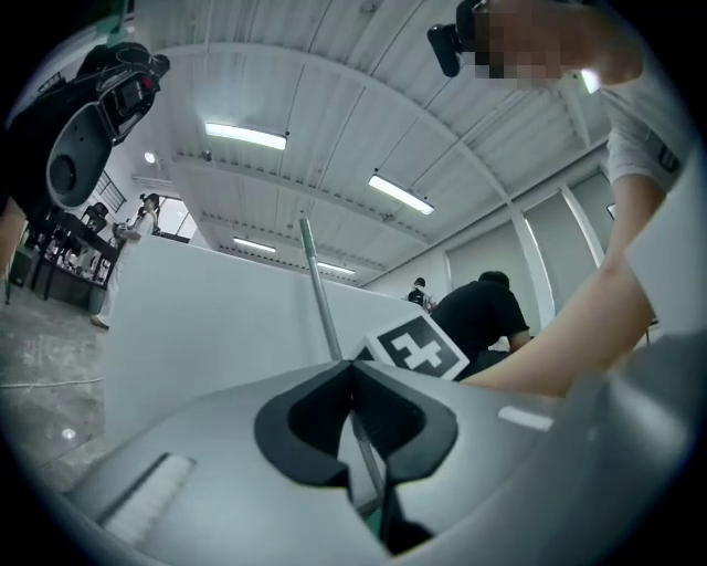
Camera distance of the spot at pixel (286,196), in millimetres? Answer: 2776 millimetres
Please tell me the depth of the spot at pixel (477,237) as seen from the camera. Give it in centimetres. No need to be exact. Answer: 269 centimetres
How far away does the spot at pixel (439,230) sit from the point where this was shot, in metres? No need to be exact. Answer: 3.19 metres
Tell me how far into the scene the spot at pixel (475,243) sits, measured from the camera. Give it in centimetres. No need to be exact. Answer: 274 centimetres
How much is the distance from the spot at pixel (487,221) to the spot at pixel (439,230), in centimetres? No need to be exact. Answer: 99 centimetres
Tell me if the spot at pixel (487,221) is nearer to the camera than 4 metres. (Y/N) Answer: Y
